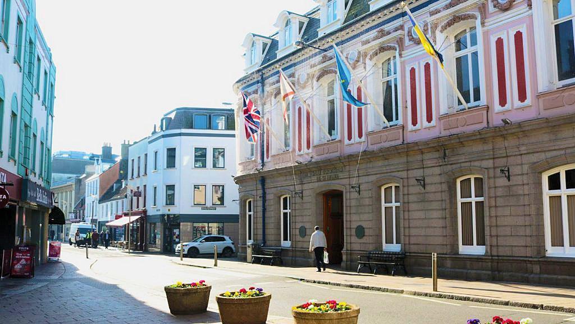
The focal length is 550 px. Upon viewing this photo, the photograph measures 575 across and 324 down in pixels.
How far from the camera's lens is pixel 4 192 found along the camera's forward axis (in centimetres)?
1398

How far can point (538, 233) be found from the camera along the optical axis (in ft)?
49.0

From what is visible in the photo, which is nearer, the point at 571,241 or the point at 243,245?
the point at 571,241

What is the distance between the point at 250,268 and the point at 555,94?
14.2 metres

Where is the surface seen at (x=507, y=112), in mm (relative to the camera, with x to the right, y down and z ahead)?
(6454, -1442, 16094)

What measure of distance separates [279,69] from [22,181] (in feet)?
36.2

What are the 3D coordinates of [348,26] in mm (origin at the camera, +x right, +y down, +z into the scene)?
(2522, -5562, 22484)

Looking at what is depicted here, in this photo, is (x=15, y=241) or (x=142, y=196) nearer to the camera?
(x=15, y=241)

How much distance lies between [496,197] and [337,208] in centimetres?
926

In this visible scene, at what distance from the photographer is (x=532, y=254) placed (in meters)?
15.0

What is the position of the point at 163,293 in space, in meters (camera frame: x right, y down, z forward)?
(-3.22, 3.43, 14.27)

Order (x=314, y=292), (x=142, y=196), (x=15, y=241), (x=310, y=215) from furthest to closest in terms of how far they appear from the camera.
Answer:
(x=142, y=196), (x=310, y=215), (x=15, y=241), (x=314, y=292)

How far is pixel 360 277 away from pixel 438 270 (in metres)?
2.50

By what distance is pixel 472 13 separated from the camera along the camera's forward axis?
56.8ft

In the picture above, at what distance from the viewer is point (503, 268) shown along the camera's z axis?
15.8 m

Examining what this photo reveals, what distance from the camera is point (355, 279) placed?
57.1 feet

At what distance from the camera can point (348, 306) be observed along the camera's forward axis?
7.41m

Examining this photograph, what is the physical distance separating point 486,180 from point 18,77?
16873 millimetres

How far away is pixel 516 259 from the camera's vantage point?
50.4 ft

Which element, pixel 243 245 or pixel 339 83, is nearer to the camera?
pixel 339 83

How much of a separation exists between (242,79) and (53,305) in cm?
2037

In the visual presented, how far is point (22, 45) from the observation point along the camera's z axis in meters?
20.8

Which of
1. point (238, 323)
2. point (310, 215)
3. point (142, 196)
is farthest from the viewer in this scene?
point (142, 196)
